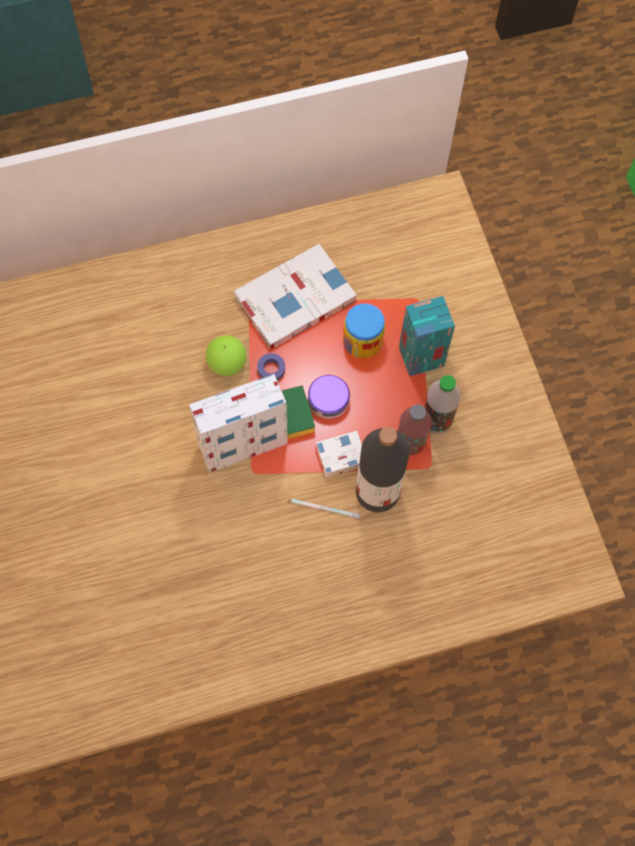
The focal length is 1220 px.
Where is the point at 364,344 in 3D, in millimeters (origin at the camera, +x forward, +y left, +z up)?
(2446, -94, 158)

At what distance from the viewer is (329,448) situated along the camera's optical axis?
2414 mm

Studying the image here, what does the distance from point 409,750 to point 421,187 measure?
134.7 centimetres

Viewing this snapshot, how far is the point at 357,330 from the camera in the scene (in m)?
2.433

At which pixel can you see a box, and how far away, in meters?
(241,423), 2.249 meters

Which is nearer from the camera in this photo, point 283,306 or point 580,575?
point 580,575

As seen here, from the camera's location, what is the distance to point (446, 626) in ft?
7.597

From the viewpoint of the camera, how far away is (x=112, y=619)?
2.313 meters

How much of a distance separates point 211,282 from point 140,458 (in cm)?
41.4

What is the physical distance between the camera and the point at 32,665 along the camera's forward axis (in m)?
2.279

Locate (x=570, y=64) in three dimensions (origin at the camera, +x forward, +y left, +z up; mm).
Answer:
(3730, -774, 1097)

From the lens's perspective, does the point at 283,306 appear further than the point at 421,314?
Yes

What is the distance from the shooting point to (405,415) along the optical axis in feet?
7.660

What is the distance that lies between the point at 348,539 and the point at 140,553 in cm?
40.3

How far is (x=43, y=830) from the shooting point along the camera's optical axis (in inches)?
113.98

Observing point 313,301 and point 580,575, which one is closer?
point 580,575

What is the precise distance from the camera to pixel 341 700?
9.896 feet

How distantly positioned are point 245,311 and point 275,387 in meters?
0.341
